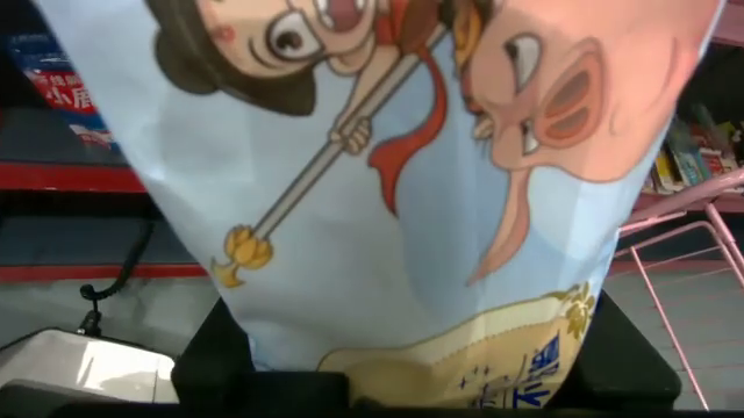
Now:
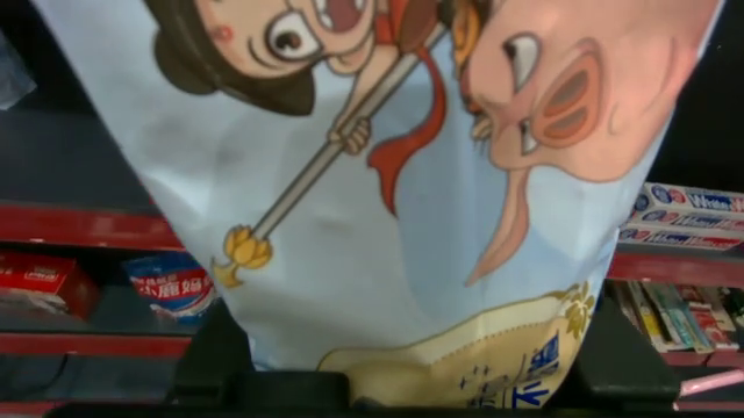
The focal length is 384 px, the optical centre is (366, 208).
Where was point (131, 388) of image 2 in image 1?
[84, 254]
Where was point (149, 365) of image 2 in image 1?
[101, 230]
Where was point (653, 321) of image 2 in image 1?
[663, 163]
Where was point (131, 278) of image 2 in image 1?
[29, 73]
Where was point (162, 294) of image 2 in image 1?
[81, 104]
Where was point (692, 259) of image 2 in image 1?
out of view
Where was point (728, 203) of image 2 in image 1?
out of view
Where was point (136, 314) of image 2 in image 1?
[57, 141]
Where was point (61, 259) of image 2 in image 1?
out of view
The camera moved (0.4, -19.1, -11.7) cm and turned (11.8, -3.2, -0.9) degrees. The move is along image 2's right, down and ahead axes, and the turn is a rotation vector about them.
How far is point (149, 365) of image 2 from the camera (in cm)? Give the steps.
In image 1: (101, 230)
Lens distortion: small
Corrected for the turn = (101, 230) rotated by (-11.8, 3.2, 0.9) degrees = (123, 305)
Shift in y = 305 − 365 = -60 px
Pixels from centre = 305 − 208 = 97 px
Depth = (focal length × move down − pixels from centre × move ahead) / shift = (384 × (-19.1) − 97 × (-11.7)) / (-60) = (-7334.4 − (-1134.9)) / (-60) = -6199.5 / (-60) = 103.3 cm
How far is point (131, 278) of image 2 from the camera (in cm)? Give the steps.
In image 1: (29, 73)
Lens distortion: small
Corrected for the turn = (29, 73) rotated by (-11.8, 3.2, 0.9) degrees = (81, 156)
Shift in y = 156 − 278 = -122 px
Pixels from centre = 156 − 208 = -52 px
Depth = (focal length × move down − pixels from centre × move ahead) / shift = (384 × (-19.1) − (-52) × (-11.7)) / (-122) = (-7334.4 − 608.4) / (-122) = -7942.8 / (-122) = 65.1 cm
